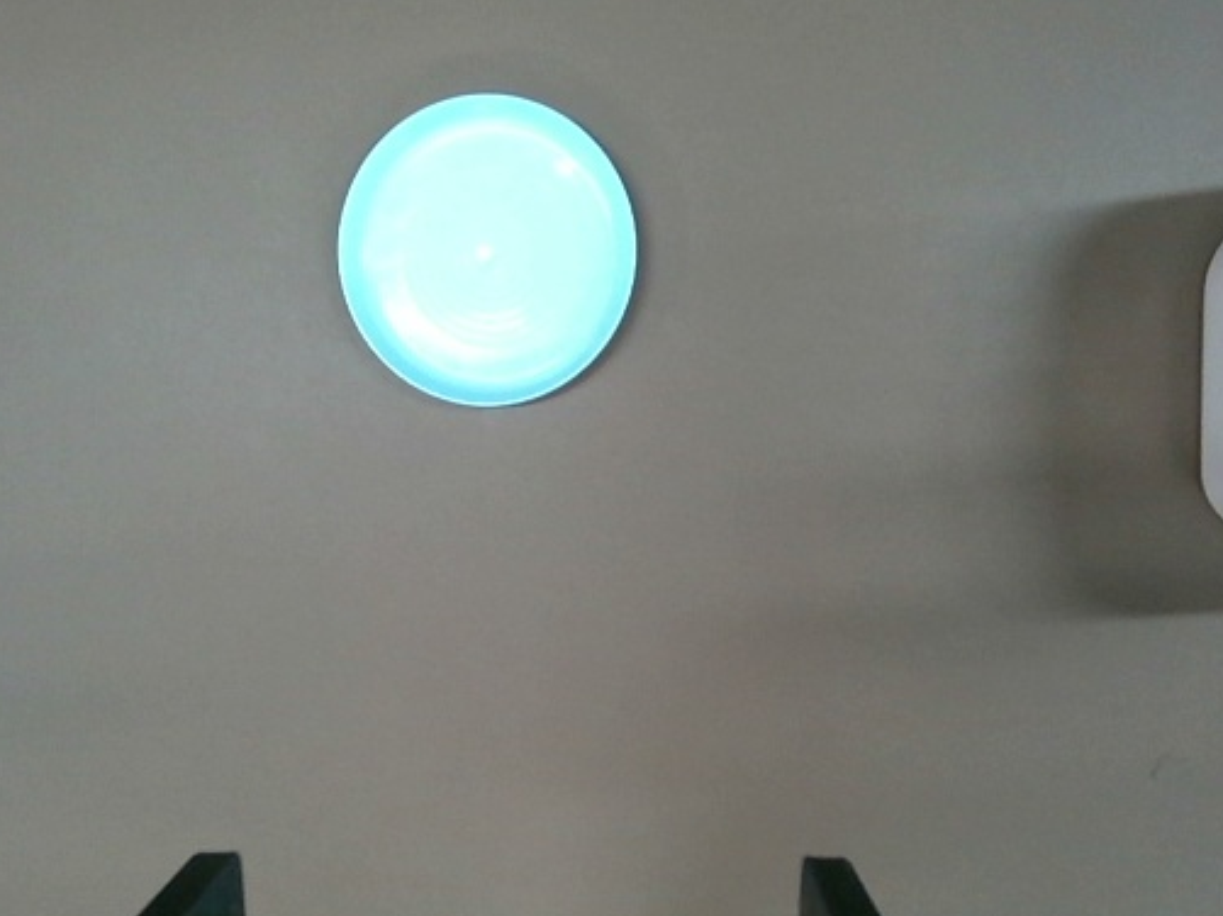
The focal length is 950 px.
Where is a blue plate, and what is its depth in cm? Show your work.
Pixel: (488, 232)
Opposite edges: (487, 96), (487, 405)
Span in pixels = 405 - 96 = 309 px
Physical span ≈ 18.6 cm
Depth = focal length · physical span / span in pixels = 950 · 18.6 / 309 = 57.2 cm
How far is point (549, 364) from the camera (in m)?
0.60
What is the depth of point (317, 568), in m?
0.64
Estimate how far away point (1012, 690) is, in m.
0.62
